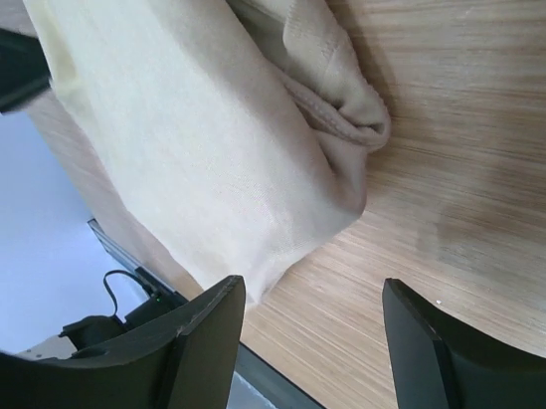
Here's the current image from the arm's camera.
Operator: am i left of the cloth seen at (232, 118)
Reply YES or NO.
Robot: NO
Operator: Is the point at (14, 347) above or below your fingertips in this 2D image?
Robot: The point at (14, 347) appears below the fingertips in the 2D image.
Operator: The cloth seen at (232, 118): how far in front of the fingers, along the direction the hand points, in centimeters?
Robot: The cloth seen at (232, 118): 4 cm.
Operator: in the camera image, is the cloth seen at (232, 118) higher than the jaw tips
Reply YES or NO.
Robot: YES.
